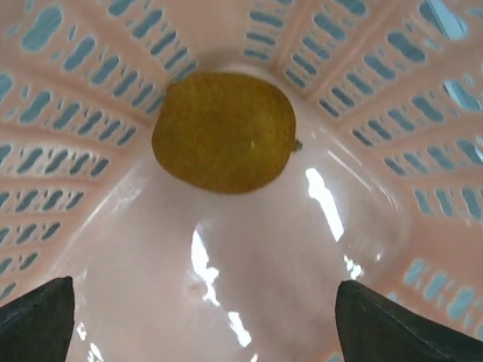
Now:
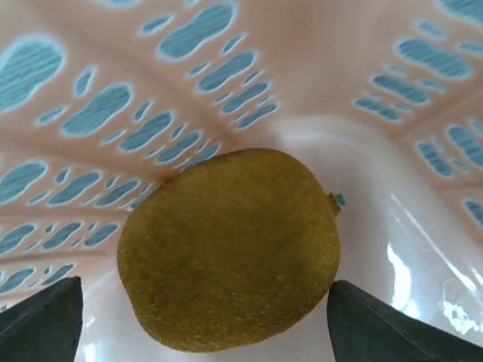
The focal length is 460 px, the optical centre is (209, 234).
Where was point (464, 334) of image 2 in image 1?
[328, 176]
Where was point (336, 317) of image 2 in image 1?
on the gripper
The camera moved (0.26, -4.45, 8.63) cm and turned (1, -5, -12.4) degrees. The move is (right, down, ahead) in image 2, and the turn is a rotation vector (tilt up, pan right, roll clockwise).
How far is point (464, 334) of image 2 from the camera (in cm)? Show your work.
In image 1: (328, 176)
Lens distortion: small
Corrected for the turn = (328, 176) rotated by (-1, 5, 12.4) degrees = (381, 215)
Shift in y = 215 - 334 = -119 px
Pixels from centre = 215 - 234 = -19 px
Depth = (focal length * move down - pixels from centre * move ahead) / shift = (460 * (-4.45) - (-19) * 8.63) / (-119) = (-2047 - (-163.97)) / (-119) = -1883.03 / (-119) = 15.8 cm
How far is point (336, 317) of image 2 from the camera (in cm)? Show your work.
In image 1: it moves with the camera, so can't triangulate
Estimated depth ≈ 13.9 cm
